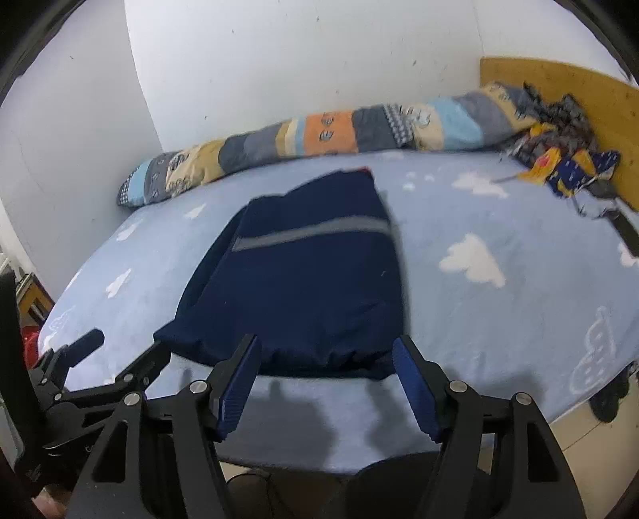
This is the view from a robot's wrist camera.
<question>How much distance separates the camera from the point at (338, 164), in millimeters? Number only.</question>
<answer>645</answer>
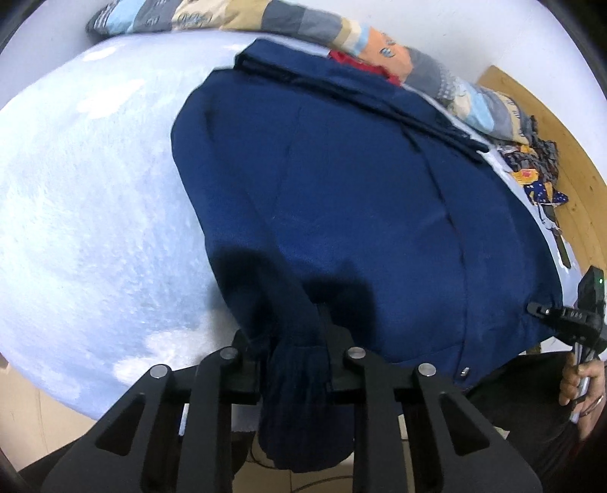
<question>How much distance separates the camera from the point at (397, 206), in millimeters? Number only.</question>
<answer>177</answer>
